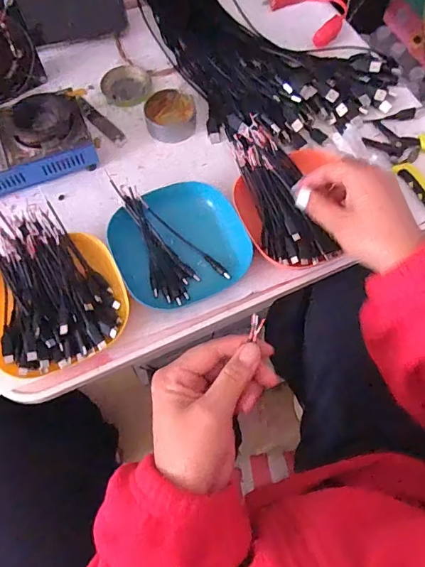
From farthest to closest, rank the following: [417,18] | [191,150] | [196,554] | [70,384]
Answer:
[417,18] > [191,150] > [70,384] > [196,554]

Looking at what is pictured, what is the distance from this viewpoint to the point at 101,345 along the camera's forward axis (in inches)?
16.52

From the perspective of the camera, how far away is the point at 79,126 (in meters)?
0.505

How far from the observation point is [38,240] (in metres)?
0.443

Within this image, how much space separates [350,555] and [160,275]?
297mm

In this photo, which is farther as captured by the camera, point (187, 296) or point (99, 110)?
point (99, 110)

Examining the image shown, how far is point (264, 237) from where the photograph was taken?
1.515ft

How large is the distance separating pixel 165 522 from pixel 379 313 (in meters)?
0.222

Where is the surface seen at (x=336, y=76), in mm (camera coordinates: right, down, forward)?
(158, -264, 553)

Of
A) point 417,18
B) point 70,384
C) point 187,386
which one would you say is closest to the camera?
point 187,386

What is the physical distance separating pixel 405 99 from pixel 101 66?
0.409 m

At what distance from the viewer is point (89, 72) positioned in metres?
0.603

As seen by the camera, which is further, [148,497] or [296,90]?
[296,90]

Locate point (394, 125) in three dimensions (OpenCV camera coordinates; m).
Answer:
(0.230, -0.199, 0.548)

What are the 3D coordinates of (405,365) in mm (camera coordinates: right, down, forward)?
(165, 70, 373)

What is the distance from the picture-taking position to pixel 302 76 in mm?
550

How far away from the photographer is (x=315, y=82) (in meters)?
0.545

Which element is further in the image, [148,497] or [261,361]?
[261,361]

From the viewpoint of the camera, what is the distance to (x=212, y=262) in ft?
1.536

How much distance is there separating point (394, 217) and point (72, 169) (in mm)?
360

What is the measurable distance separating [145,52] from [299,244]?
0.371 meters

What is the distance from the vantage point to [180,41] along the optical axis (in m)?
0.601
